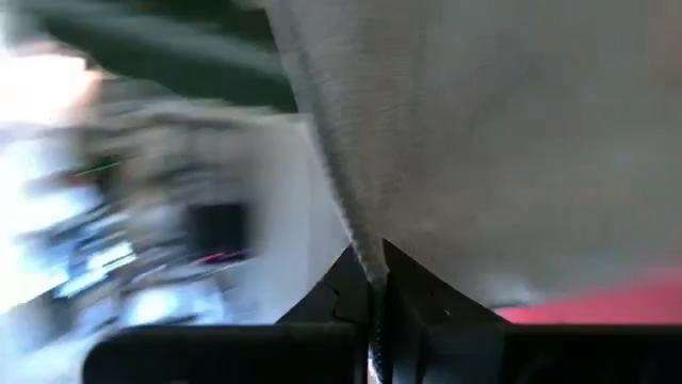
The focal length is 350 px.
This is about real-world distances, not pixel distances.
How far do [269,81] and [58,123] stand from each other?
2.657 meters

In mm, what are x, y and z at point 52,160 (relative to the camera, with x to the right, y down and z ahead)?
(-1885, -224, 2209)

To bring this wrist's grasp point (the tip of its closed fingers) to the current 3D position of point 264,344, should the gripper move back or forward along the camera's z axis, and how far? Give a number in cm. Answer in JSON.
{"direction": "back", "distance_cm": 7.5}

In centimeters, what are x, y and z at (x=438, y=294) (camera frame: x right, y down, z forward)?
(1.9, 2.0, 6.8)

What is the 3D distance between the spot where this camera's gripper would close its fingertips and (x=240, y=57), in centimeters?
16.0

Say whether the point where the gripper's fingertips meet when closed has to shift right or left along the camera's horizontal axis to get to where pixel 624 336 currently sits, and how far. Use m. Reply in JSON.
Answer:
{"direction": "right", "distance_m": 0.019}

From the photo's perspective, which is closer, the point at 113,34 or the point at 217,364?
the point at 217,364

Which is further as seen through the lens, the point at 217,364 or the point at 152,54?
the point at 152,54

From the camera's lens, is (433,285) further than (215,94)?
No

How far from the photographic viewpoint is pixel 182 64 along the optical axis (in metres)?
0.201

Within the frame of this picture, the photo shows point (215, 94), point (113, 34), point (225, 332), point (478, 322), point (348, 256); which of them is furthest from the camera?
point (215, 94)

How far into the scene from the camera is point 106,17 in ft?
0.573

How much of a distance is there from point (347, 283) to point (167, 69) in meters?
0.190

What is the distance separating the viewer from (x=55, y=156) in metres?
2.209

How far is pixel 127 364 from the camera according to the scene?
0.035m

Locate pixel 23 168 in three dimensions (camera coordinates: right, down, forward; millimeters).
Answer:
(-2027, -172, 2164)

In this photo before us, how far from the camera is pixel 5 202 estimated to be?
213.7 cm

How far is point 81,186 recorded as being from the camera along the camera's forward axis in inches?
89.18

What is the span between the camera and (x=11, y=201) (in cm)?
214.9

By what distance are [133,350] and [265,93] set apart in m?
0.218

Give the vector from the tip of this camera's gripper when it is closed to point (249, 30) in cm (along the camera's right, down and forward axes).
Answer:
(-6.5, -11.5, 9.1)

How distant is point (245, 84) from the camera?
224mm

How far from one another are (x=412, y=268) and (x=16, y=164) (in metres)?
2.937

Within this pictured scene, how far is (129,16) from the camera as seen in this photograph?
17.6cm

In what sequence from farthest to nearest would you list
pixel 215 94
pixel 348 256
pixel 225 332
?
pixel 215 94 > pixel 348 256 > pixel 225 332

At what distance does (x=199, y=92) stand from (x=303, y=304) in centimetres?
19.4

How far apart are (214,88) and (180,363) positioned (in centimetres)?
21.3
